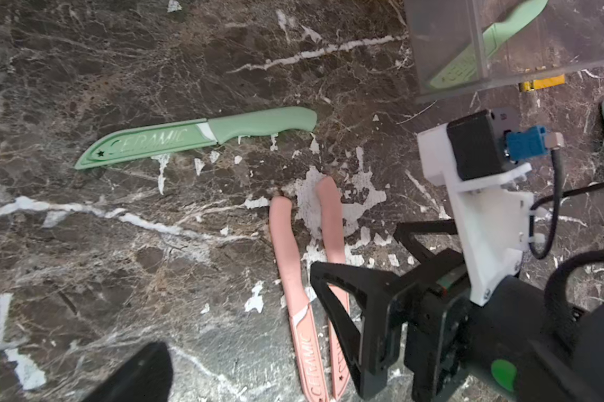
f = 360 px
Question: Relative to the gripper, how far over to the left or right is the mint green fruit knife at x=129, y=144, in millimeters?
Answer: Left 141 millimeters

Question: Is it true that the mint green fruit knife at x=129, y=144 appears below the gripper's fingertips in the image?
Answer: No

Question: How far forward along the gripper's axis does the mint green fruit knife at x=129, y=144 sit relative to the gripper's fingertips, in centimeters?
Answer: About 15.4 centimeters

